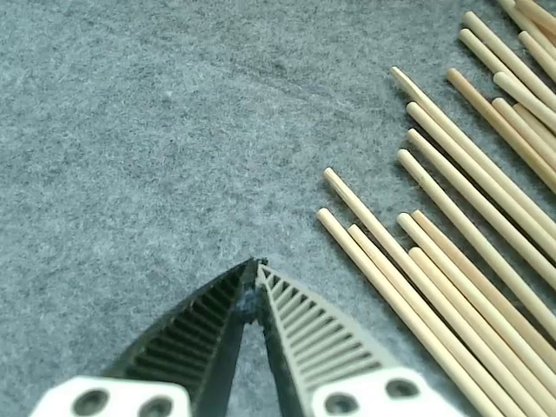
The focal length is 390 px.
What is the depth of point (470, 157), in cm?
17.0
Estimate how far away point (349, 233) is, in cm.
16.4
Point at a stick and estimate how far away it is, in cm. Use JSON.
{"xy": [443, 345], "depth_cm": 14.5}
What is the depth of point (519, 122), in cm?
17.5
